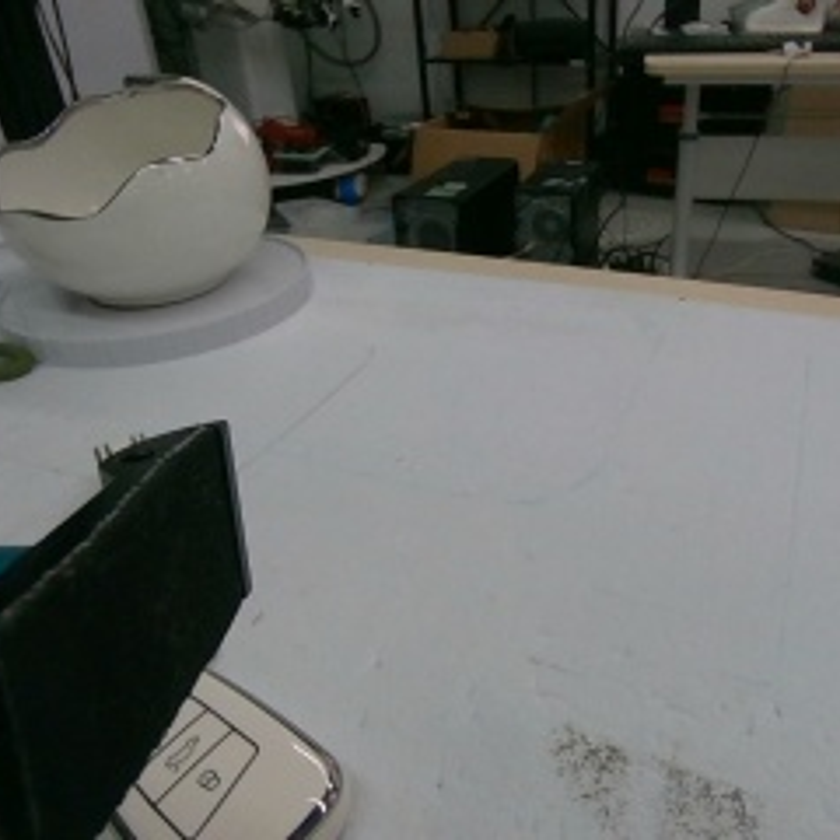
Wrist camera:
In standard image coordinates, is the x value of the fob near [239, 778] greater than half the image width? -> No.
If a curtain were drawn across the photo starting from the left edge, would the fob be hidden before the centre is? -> Yes.
